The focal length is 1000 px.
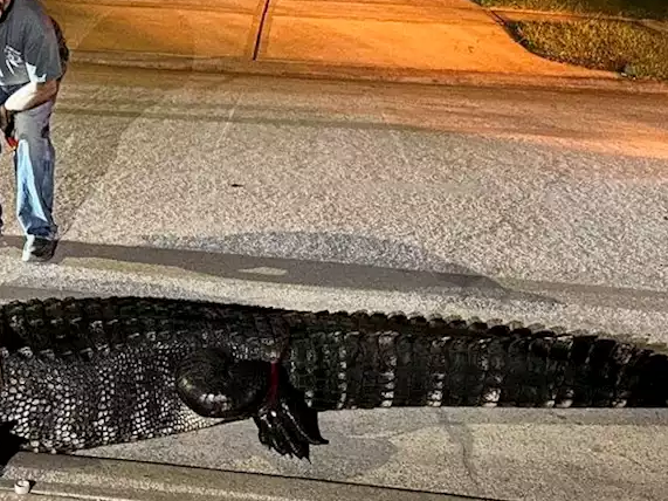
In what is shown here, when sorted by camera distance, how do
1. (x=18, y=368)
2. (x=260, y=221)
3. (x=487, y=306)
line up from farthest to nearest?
(x=260, y=221) > (x=487, y=306) > (x=18, y=368)

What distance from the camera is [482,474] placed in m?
3.68

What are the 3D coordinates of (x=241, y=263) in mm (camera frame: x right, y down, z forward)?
(-500, 73, 5392)

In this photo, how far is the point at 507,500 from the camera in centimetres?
352

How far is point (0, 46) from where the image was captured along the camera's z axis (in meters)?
4.94

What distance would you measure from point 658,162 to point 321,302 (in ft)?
13.3

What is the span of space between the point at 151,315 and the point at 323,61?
777cm

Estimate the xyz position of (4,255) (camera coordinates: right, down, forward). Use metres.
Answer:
(-1.77, 0.03, 5.23)

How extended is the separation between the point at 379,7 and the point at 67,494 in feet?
39.5

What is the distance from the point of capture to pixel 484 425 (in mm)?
4025

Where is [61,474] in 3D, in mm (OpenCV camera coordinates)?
(-916, 757, 3310)

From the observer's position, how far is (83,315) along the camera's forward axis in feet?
11.6

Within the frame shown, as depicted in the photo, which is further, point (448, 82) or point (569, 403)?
point (448, 82)

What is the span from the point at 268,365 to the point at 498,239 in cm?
277

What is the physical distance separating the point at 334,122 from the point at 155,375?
17.6 feet

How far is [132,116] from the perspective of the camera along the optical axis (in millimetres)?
8190

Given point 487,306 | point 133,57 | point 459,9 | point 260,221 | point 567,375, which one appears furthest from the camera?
point 459,9

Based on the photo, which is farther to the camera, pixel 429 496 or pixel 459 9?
pixel 459 9

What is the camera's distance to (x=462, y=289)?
209 inches

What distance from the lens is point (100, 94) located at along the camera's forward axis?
8935 millimetres

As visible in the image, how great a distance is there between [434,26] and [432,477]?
10303 mm

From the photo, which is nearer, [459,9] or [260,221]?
[260,221]

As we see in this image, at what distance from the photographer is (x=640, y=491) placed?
145 inches
